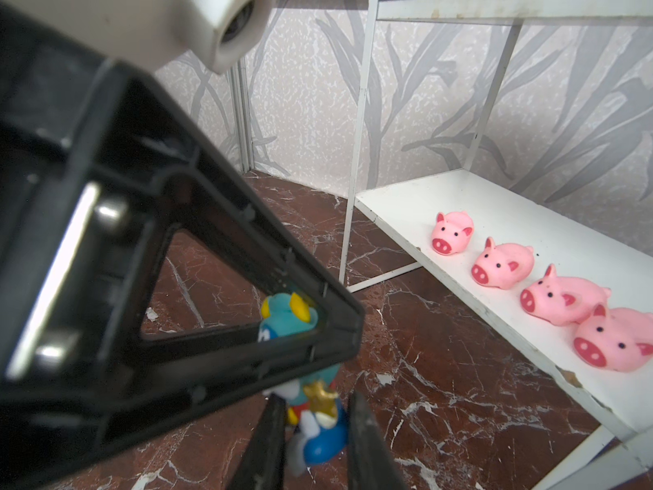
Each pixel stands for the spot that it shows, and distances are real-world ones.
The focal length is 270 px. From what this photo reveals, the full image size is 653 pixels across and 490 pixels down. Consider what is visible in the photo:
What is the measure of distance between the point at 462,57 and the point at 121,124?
0.601 metres

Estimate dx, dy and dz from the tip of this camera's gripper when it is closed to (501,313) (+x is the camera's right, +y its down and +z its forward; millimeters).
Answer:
(134, -4, 115)

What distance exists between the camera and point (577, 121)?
46.4cm

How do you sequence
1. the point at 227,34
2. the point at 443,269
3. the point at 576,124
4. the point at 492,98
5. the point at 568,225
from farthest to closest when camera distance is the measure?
the point at 576,124 > the point at 492,98 > the point at 568,225 > the point at 443,269 > the point at 227,34

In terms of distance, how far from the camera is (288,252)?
0.069 meters

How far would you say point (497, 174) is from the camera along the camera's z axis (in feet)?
1.808

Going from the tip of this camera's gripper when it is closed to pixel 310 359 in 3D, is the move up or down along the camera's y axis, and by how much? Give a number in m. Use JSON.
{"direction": "up", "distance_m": 0.023}

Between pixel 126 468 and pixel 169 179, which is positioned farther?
pixel 126 468

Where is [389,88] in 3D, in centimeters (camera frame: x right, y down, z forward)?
(12.7, -30.0, 57.4)

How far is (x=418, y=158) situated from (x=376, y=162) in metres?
0.095

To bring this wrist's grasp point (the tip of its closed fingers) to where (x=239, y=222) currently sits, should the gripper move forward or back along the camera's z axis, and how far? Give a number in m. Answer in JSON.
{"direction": "back", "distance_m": 0.035}

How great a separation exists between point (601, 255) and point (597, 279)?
44mm

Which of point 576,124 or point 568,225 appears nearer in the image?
point 568,225

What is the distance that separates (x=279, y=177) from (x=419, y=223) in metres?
0.555

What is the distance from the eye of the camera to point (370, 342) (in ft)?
1.235

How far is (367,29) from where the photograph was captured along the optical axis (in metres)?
0.251

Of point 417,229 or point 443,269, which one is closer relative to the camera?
point 443,269

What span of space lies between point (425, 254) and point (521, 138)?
40.1cm

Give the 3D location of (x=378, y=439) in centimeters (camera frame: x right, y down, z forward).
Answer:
(1.3, 4.7, 7.1)

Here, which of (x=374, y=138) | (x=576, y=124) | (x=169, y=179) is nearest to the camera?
(x=169, y=179)

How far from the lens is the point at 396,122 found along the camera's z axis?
0.598 m

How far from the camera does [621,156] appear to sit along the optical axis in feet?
1.504

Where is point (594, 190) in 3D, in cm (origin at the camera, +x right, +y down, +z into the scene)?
(45.1, -8.7, 49.2)

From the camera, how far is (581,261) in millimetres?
265

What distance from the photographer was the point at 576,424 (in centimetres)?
31.5

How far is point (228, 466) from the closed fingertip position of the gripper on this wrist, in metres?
0.238

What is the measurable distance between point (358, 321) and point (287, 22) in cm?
72.0
